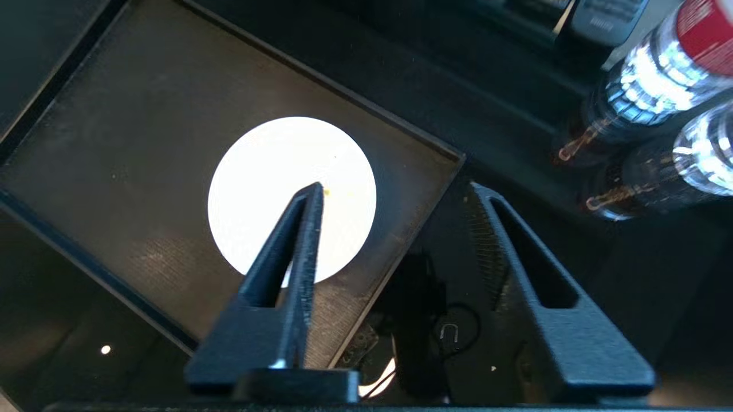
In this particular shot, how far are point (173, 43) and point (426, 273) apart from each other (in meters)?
0.322

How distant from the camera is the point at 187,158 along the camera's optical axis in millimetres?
332

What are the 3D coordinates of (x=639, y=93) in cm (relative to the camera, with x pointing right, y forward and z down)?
(20.3, 27.4, -8.5)

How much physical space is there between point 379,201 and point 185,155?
182mm

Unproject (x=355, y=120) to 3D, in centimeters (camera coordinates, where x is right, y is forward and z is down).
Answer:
(-1.0, 32.0, -7.5)

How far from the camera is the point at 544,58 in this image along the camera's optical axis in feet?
1.052

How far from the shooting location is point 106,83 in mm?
357

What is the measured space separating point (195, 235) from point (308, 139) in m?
0.132

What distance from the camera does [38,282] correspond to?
1.076 feet

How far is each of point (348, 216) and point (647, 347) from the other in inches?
9.48

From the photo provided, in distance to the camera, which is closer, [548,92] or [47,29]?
[548,92]

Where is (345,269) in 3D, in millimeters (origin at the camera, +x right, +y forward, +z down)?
(-18, 298, 50)

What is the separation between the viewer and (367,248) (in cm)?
29.9

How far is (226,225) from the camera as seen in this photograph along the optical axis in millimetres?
275

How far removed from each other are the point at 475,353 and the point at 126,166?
1.125 ft

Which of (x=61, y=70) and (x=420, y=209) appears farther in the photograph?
(x=61, y=70)

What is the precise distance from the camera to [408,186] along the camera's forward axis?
11.98 inches

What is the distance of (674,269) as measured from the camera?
276 mm

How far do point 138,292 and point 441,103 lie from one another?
307 millimetres

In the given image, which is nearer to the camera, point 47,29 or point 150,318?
point 150,318

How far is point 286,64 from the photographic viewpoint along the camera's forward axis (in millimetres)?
335
